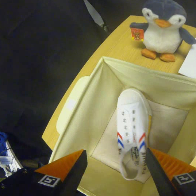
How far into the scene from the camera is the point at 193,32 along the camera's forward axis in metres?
0.30

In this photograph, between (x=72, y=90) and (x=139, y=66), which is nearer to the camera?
(x=139, y=66)

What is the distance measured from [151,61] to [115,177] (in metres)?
0.41

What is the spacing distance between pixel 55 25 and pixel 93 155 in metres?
0.81

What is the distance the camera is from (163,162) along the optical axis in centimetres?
8.9

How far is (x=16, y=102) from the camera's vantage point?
67.9 centimetres

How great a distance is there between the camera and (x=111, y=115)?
325 millimetres

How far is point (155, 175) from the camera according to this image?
0.08 m

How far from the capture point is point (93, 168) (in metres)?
0.25

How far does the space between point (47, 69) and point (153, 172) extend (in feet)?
2.72

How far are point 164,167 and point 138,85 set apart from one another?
189 millimetres

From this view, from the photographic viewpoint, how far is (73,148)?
0.23 meters

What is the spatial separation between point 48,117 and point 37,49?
625mm

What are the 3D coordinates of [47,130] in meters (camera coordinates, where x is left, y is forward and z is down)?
(0.214, 0.457, 0.149)

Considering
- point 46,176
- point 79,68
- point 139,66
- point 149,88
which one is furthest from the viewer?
point 79,68

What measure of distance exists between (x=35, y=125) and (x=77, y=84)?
70.5 centimetres

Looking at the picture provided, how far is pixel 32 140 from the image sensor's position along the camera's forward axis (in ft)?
2.98

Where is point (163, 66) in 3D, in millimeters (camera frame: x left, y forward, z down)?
(-201, 322, -115)

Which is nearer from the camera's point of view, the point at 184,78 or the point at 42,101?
the point at 184,78

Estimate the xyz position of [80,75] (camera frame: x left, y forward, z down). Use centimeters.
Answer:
(6.9, 46.5, -10.1)

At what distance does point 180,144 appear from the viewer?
0.570 feet

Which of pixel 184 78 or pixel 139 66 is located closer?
pixel 184 78

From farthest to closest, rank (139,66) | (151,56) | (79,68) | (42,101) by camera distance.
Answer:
1. (79,68)
2. (42,101)
3. (151,56)
4. (139,66)
